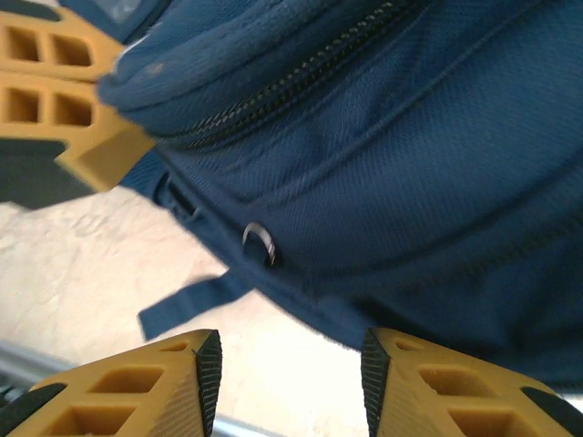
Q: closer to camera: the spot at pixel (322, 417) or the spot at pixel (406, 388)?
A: spot at pixel (406, 388)
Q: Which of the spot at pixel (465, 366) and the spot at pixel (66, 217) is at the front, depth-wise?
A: spot at pixel (465, 366)
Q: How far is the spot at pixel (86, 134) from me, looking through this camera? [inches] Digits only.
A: 3.7
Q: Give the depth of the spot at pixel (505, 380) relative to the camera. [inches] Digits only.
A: 2.6
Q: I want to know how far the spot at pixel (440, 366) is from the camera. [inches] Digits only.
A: 2.8
